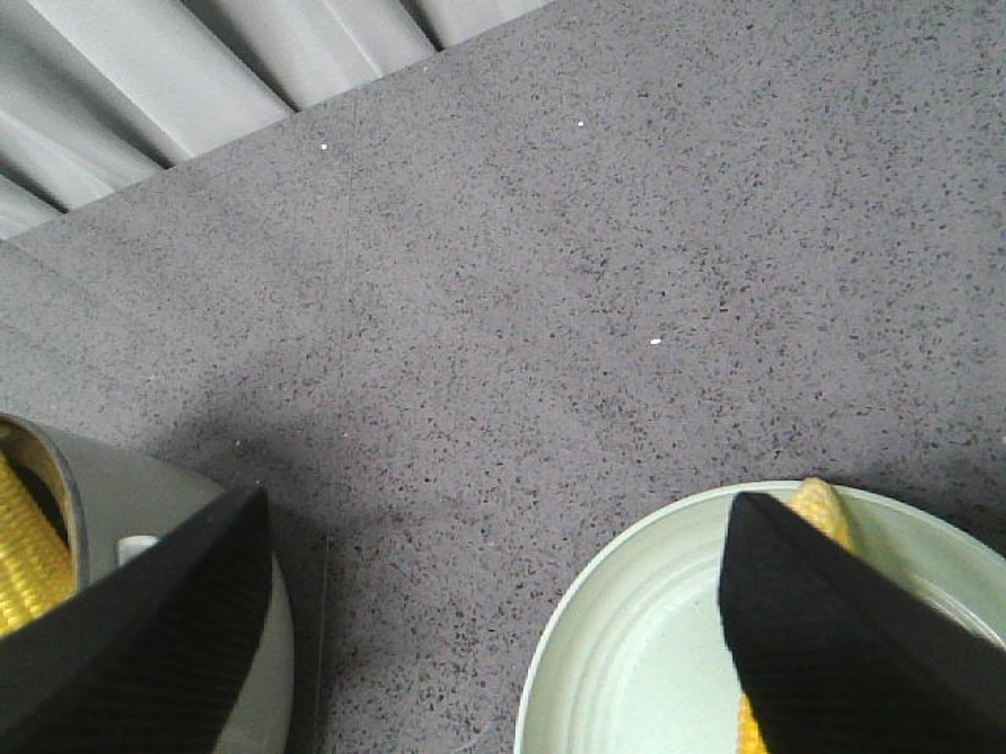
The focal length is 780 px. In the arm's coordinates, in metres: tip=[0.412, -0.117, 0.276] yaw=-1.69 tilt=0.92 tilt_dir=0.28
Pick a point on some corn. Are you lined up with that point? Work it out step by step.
Corn: at (815, 501)
Where the gripper would land, going straight down: (756, 663)
Error right in the image ≈ 0.033 m
Error up in the image ≈ 0.047 m
Image right, in the arm's axes = (cos(yaw), sin(yaw)) = (cos(-1.69), sin(-1.69)) = (-0.119, -0.993)
Image up, in the arm's axes = (-sin(yaw), cos(yaw)) = (0.993, -0.119)
Move = error right · image right + error up · image up = 0.033 · (-0.119, -0.993) + 0.047 · (0.993, -0.119) = (0.043, -0.038) m
Goal = tip + move = (0.412, -0.117) + (0.043, -0.038) = (0.455, -0.155) m
Distance to move = √(0.043² + (-0.038)²) = 0.057 m
Lined up (within 0.02 m)? 0.057 ≥ 0.02, so no
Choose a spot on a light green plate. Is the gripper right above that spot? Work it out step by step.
Light green plate: at (631, 674)
Where the gripper would land, going straight down: (756, 663)
Error right in the image ≈ -0.046 m
Error up in the image ≈ -0.004 m
Image right, in the arm's axes = (cos(yaw), sin(yaw)) = (cos(-1.69), sin(-1.69)) = (-0.119, -0.993)
Image up, in the arm's axes = (-sin(yaw), cos(yaw)) = (0.993, -0.119)
Move = error right · image right + error up · image up = -0.046 · (-0.119, -0.993) + (-0.004) · (0.993, -0.119) = (0.002, 0.046) m
Goal = tip + move = (0.412, -0.117) + (0.002, 0.046) = (0.414, -0.071) m
Distance to move = √(0.002² + 0.046²) = 0.046 m
Lined up (within 0.02 m)? 0.046 ≥ 0.02, so no
